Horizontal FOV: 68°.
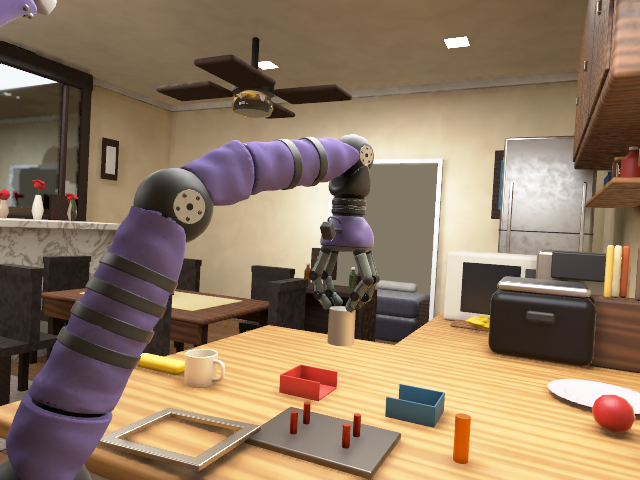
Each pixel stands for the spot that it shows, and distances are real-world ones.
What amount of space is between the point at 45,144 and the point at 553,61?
5640 mm

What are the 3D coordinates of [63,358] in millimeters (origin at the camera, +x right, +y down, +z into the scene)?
(-281, 130, 517)

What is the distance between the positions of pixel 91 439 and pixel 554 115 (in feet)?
18.464

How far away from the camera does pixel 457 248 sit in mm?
5572

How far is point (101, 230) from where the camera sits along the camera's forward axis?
16.809ft

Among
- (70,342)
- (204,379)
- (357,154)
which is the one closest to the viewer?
(70,342)

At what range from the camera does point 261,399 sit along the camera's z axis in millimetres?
1224

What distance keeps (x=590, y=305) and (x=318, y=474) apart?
1.279m

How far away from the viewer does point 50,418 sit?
0.496 metres

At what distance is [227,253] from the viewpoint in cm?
700.1

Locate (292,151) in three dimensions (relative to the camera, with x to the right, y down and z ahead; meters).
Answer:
(-0.040, -0.130, 0.692)

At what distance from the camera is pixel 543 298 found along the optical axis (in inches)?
68.77

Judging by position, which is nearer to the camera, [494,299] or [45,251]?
[494,299]

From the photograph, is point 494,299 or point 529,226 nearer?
point 494,299

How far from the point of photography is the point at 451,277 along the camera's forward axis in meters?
2.493

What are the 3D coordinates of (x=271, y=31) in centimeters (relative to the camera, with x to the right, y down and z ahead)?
(-45.3, -194.6, 440.0)

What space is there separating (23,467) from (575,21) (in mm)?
4627

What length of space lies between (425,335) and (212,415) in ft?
4.077

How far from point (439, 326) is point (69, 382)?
2045 millimetres

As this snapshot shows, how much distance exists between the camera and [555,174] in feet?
12.187

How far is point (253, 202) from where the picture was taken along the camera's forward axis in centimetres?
680.7

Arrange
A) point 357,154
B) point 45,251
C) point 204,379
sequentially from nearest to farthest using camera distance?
point 357,154 → point 204,379 → point 45,251

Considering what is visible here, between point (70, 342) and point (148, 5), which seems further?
point (148, 5)
